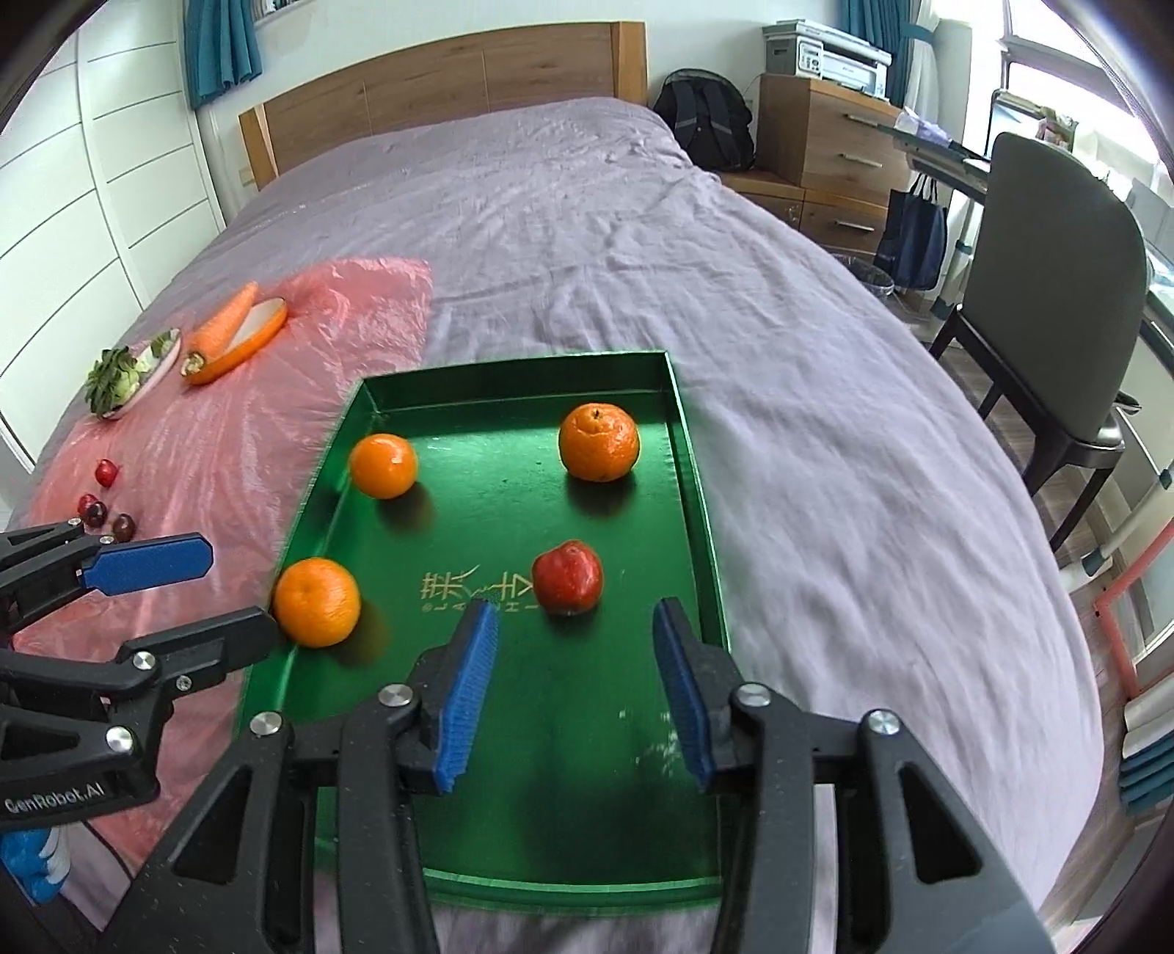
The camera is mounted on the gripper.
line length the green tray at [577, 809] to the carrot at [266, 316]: 610 millimeters
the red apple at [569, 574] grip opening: 31 millimeters
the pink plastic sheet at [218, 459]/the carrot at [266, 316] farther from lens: the carrot
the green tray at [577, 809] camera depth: 150 millimeters
